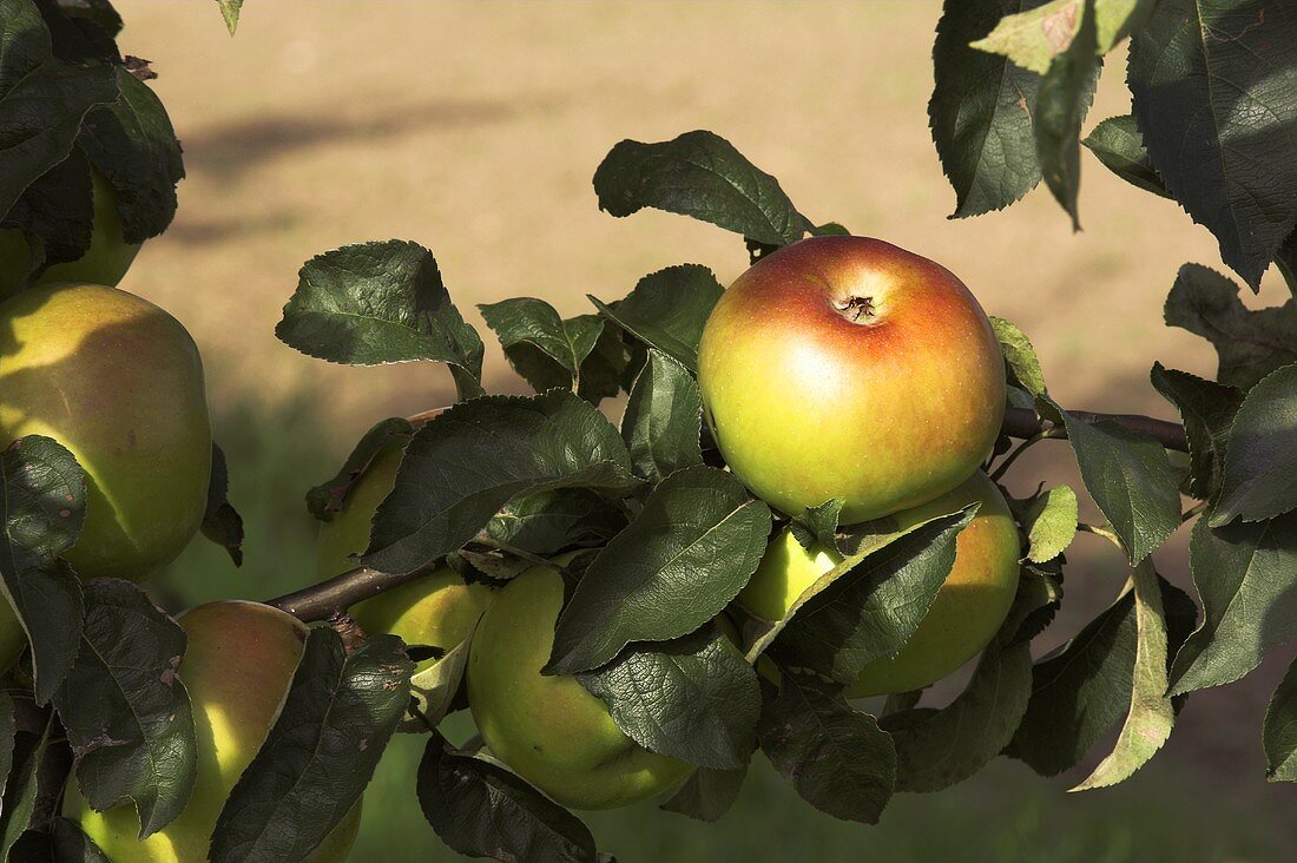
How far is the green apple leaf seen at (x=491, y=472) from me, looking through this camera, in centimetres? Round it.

55

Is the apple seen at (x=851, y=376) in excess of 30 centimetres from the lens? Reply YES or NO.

YES.

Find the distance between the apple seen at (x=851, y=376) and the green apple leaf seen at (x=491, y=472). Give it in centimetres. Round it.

10

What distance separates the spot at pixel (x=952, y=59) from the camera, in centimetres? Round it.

60

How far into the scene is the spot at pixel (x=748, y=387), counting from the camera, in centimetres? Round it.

56

